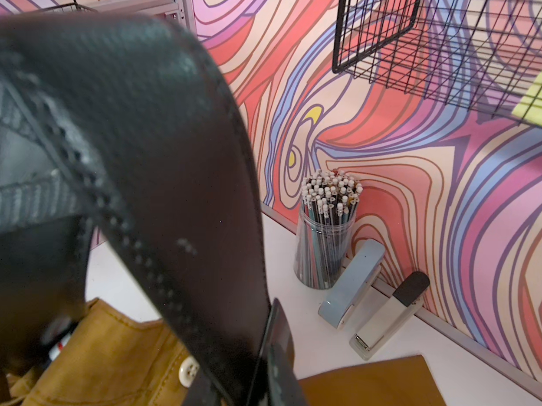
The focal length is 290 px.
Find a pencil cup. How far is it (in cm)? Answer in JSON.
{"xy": [323, 240], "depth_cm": 44.4}
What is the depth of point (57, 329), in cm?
11.4
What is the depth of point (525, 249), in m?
0.364
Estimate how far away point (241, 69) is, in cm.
56.2
